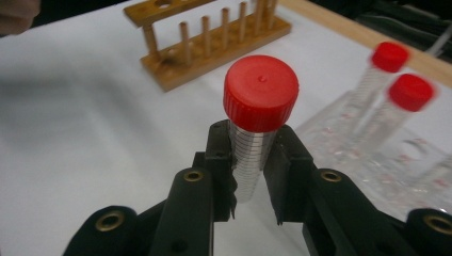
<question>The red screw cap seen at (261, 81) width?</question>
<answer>Around 1.7 centimetres, I'd say.</answer>
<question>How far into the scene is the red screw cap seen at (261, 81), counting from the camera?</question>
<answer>Roughly 5.5 centimetres.</answer>
